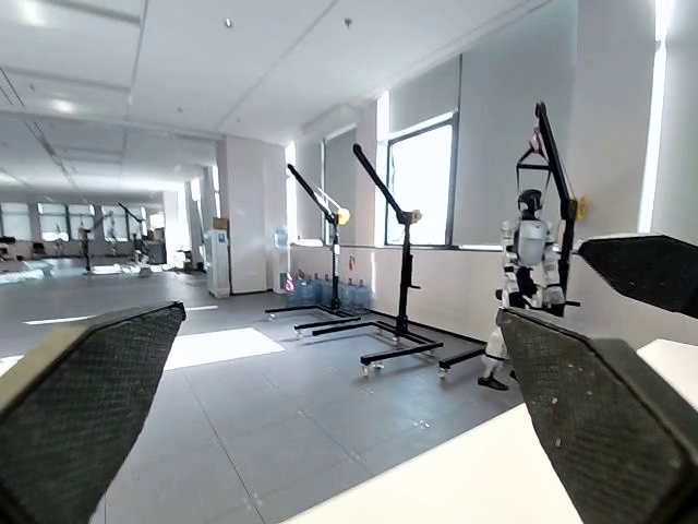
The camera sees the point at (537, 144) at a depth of 1791 mm.
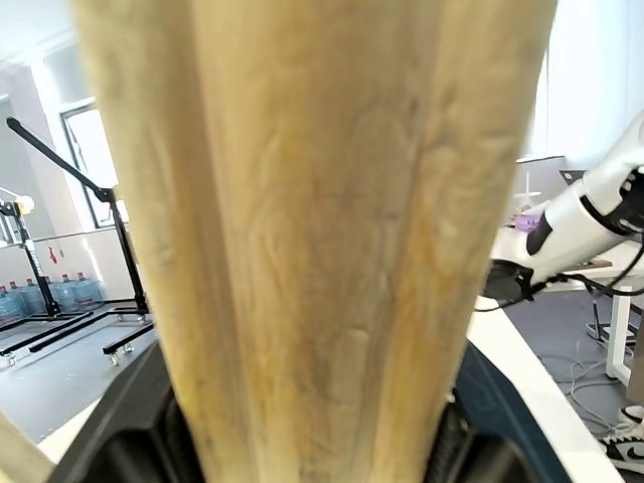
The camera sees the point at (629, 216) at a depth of 288 mm.
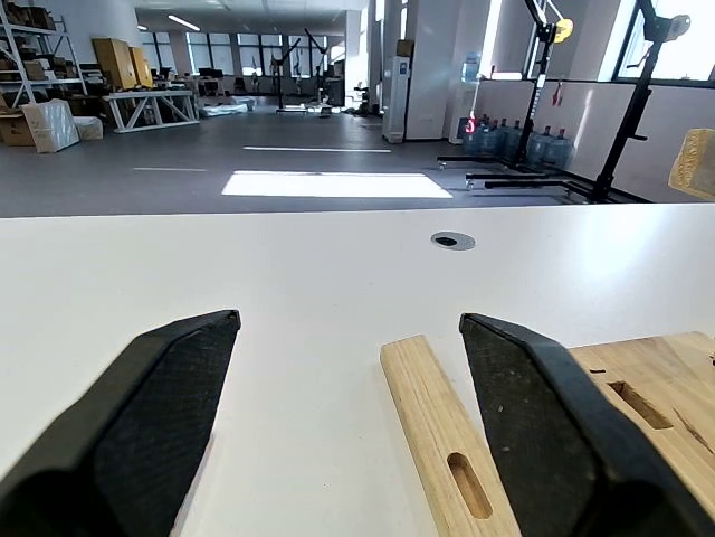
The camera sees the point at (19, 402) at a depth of 213 mm.
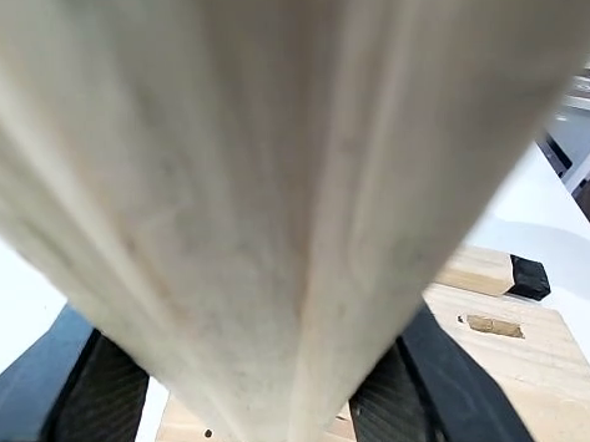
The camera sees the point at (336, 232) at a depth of 58 mm.
